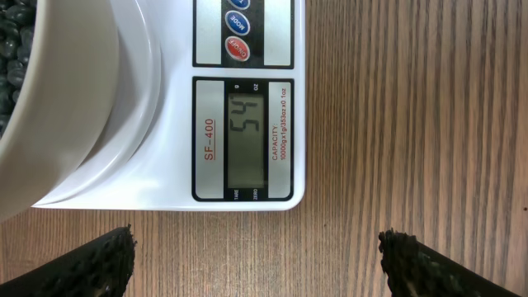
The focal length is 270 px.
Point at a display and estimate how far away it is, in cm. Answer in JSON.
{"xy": [244, 103], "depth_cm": 14.7}
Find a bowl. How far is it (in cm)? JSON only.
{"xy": [59, 116], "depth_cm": 7.9}
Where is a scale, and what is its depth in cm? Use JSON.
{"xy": [199, 149], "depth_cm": 14.6}
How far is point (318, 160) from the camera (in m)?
0.16
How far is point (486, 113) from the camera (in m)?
0.16
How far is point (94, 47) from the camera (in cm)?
8.7
